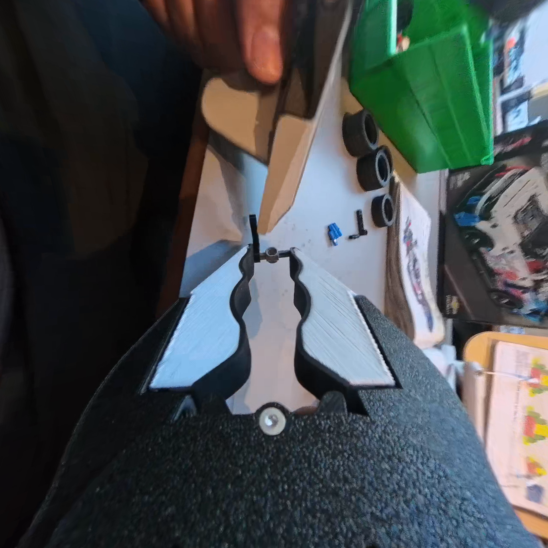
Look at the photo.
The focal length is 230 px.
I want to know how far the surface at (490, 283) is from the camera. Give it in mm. Estimated at 516mm.
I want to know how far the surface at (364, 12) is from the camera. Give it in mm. Estimated at 241mm.
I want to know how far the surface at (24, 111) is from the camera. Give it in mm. Estimated at 143mm.
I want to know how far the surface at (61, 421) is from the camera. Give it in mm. Estimated at 151mm.
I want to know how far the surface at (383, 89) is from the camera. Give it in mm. Estimated at 253mm.
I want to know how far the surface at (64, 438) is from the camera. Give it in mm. Estimated at 153mm.
